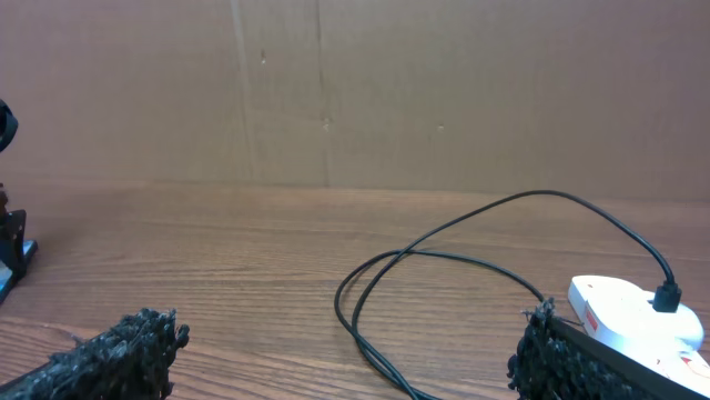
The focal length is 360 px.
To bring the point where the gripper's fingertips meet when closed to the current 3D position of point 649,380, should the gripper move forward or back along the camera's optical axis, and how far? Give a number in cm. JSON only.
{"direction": "back", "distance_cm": 3.4}

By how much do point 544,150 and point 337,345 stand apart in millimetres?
449

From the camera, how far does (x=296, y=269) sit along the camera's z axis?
0.434m

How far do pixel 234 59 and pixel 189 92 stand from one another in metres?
0.112

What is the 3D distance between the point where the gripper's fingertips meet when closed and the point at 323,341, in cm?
25.6

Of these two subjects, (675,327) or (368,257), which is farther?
(368,257)

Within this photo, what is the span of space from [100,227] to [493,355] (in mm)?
580

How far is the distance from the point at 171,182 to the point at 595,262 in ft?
2.359

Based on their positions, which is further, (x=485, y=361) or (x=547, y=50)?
(x=547, y=50)

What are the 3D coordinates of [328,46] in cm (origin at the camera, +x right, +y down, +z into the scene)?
(-3.6, -23.9, 56.7)

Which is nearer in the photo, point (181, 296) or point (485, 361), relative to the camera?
point (485, 361)

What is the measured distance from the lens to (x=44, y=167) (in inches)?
30.57

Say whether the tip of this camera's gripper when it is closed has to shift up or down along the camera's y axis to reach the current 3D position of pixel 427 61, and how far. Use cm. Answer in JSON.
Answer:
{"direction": "up", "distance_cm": 24.3}

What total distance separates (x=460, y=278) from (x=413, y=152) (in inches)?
10.42

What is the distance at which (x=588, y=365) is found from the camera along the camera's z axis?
0.231ft

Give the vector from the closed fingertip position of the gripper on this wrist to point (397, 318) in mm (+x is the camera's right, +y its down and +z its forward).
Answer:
(45, 83, 258)

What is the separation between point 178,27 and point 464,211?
55.9 centimetres

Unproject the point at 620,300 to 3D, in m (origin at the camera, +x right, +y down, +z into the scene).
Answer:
(0.215, 0.082, 0.285)

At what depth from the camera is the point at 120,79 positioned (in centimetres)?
65.9

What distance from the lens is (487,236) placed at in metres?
0.483

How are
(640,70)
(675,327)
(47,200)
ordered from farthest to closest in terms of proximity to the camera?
(47,200)
(640,70)
(675,327)

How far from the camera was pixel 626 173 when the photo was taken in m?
0.556

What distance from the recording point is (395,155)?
616 millimetres

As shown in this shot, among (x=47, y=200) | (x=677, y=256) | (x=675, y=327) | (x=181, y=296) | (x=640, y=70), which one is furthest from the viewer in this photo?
(x=47, y=200)

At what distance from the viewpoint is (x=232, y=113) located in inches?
25.33

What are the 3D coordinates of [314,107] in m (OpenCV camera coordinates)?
(-0.063, -0.153, 0.610)

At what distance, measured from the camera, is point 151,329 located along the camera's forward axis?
8.4 cm
